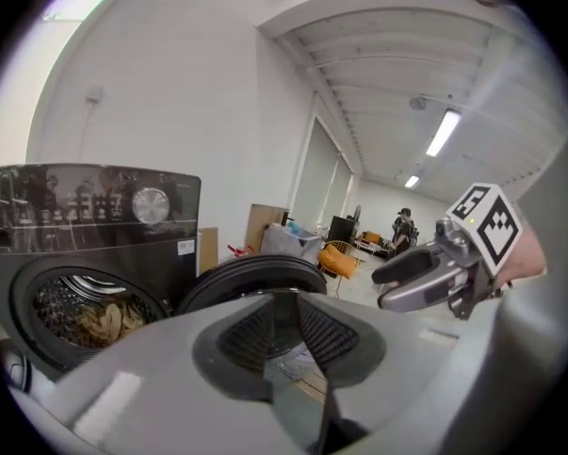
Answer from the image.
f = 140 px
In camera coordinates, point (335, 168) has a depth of 316.5 cm.
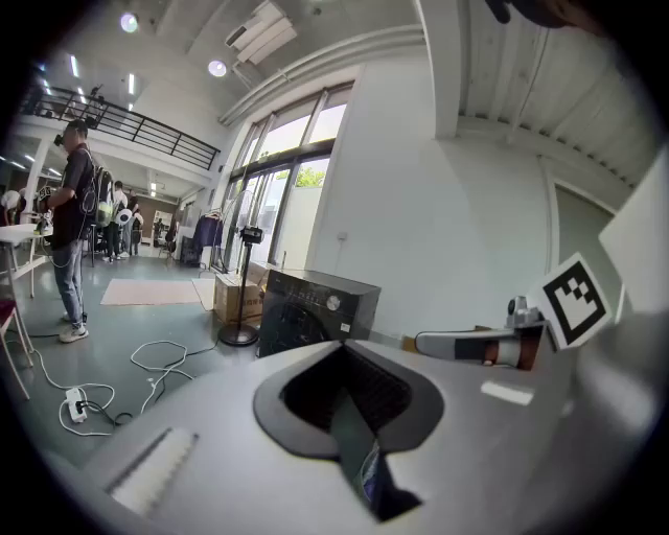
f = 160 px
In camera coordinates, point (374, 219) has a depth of 137.5 cm.
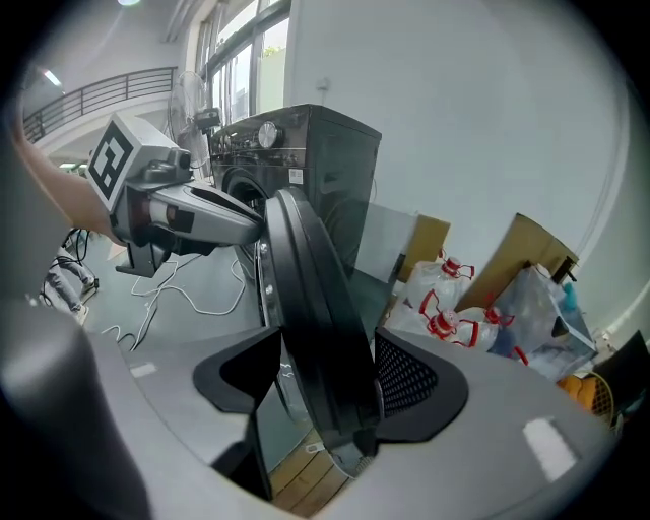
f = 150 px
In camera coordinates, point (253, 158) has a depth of 35.1 cm.
